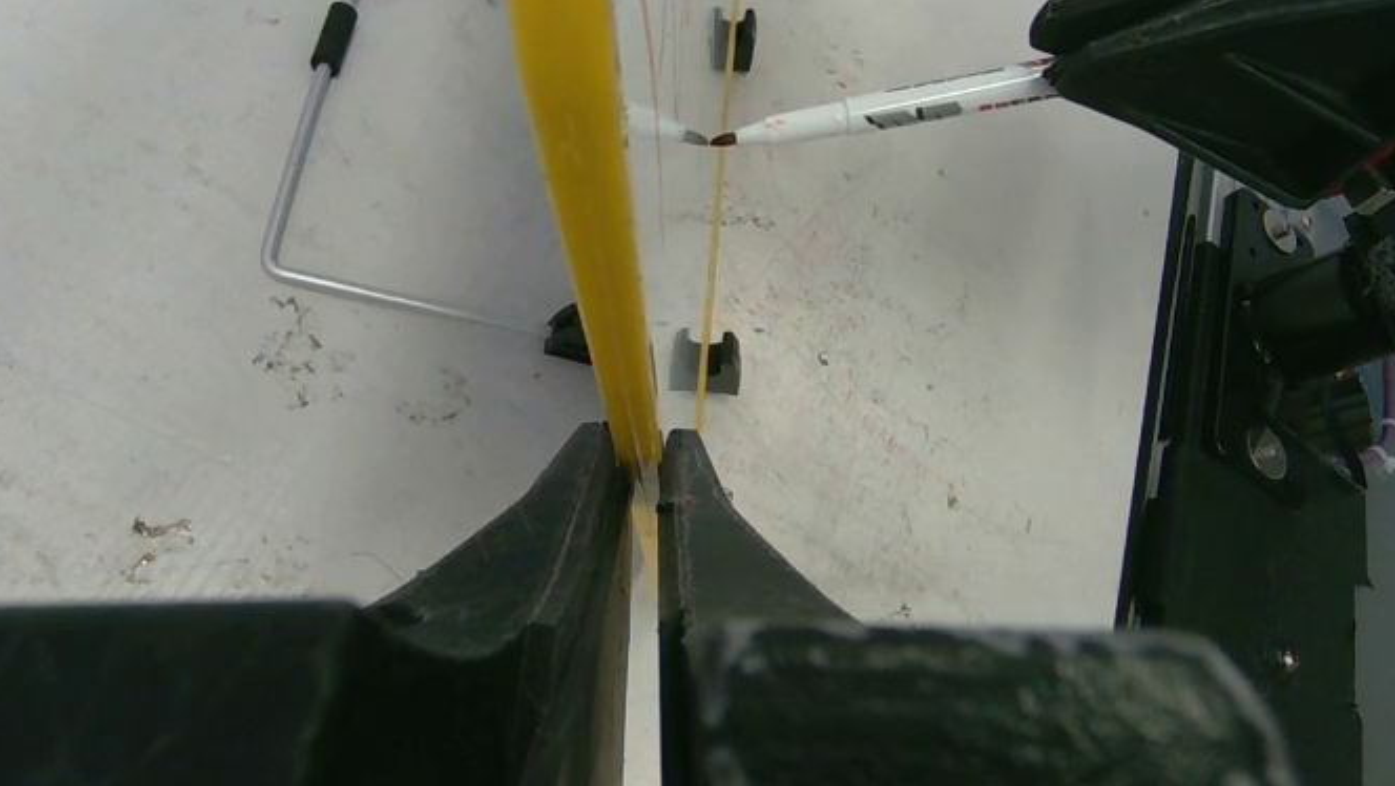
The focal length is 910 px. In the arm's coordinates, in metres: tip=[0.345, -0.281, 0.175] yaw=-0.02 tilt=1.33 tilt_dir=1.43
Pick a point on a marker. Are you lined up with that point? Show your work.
Marker: pixel (996, 89)
Spot straight below the gripper: (437, 588)
Offset right in the picture ~ 0.094 m
Offset up in the picture ~ 0.106 m
Picture right, in the arm's axes = (cos(yaw), sin(yaw)) = (cos(-0.02), sin(-0.02)) = (1.000, -0.020)
Picture up, in the arm's axes = (-sin(yaw), cos(yaw)) = (0.020, 1.000)
Move = offset right * picture right + offset up * picture up = 0.094 * (1.000, -0.020) + 0.106 * (0.020, 1.000) = (0.096, 0.104) m
New position = tip + move = (0.345, -0.281) + (0.096, 0.104) = (0.441, -0.177) m
Length of the move = sqrt(0.096**2 + 0.104**2) = 0.142 m
Lined up (within 0.02 m)? 0.142 >= 0.02, so no
